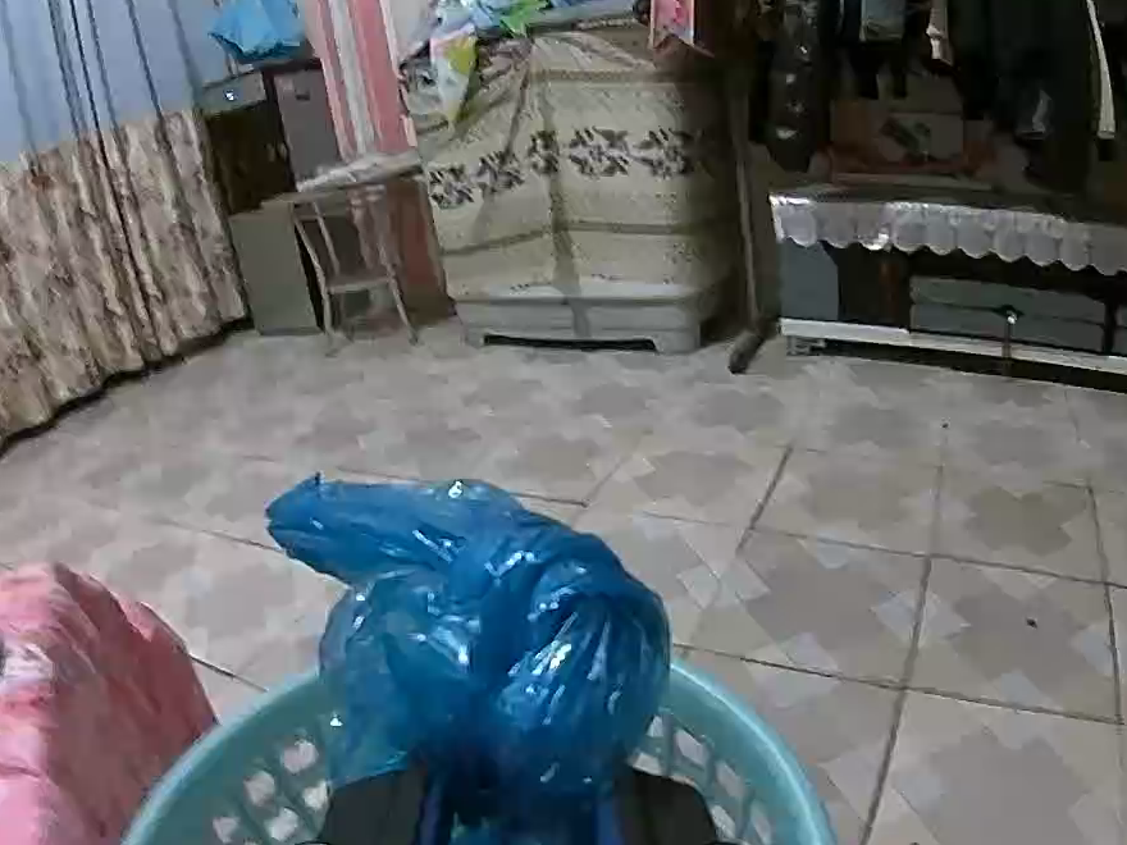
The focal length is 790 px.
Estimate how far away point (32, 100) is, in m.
2.10
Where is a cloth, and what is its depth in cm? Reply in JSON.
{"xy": [94, 707], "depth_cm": 44.4}
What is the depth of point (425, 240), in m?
2.55
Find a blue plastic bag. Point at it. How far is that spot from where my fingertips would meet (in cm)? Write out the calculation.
Where the fingertips would meet: pixel (519, 728), depth ≈ 12.9 cm
Blue plastic bag: pixel (492, 643), depth ≈ 10.4 cm
Forward = object depth - fingertip depth = 10.4 - 12.9 = -2.5 cm
Right of the fingertips ≈ -0.4 cm
Down from the fingertips ≈ -1.9 cm
Straight-line distance = √(forward² + right² + down²) = √((-2.5)² + (-0.4)² + (-1.9)²) = 3.2 cm
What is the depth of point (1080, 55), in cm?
105.4
